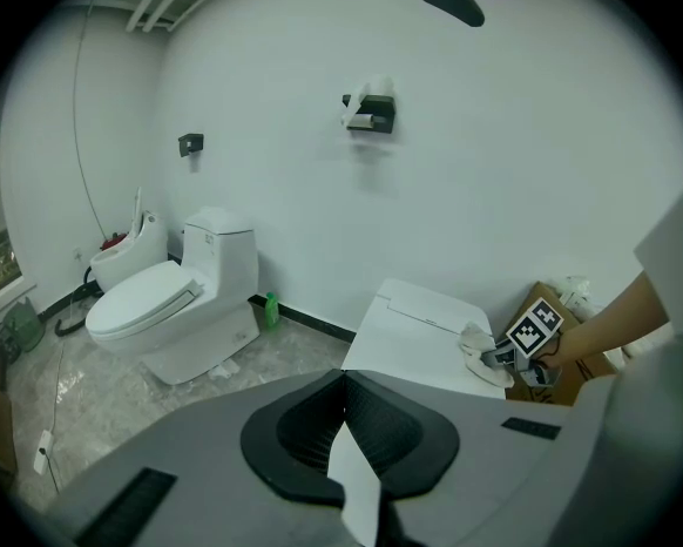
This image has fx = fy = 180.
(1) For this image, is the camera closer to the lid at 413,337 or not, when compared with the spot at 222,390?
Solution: Yes.
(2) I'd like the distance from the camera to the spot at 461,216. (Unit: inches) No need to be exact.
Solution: 22 in or so.
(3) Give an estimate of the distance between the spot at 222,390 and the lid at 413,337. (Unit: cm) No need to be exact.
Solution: Approximately 82 cm.
